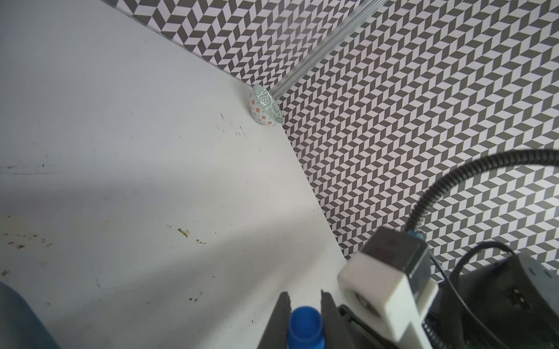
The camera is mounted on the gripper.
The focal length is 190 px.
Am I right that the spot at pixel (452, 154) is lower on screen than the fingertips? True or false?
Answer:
false
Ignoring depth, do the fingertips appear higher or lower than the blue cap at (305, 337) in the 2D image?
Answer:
higher
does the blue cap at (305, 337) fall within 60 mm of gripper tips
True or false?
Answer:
true
